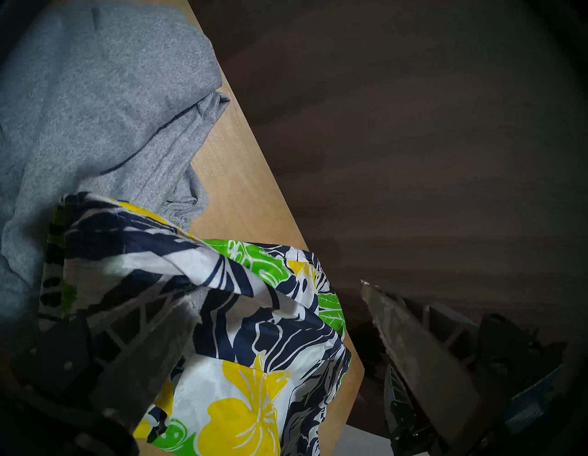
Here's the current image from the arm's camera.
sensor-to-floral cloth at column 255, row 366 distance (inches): 7.6
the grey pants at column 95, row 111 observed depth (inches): 4.0
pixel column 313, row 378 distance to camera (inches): 11.5
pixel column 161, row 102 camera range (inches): 5.4
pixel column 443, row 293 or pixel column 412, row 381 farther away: pixel column 443, row 293
